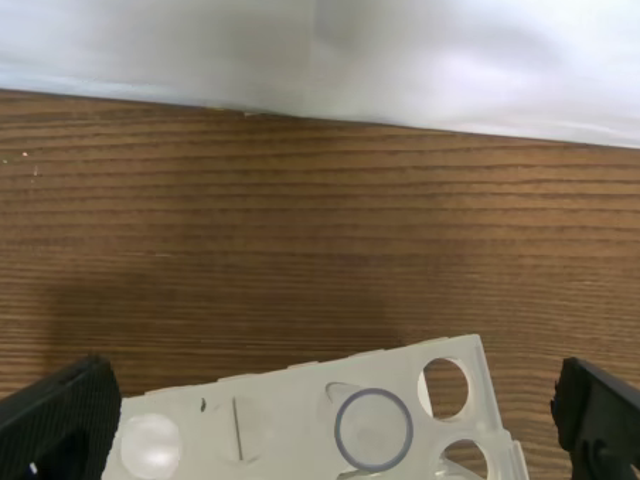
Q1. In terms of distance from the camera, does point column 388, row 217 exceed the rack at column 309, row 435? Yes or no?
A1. yes

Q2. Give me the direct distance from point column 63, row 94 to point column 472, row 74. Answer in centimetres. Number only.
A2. 22.1

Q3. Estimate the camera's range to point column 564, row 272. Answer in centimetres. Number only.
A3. 25.0

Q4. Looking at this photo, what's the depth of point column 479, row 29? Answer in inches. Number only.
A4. 7.9

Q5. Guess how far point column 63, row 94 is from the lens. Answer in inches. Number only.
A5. 10.3

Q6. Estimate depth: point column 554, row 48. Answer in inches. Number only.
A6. 8.1

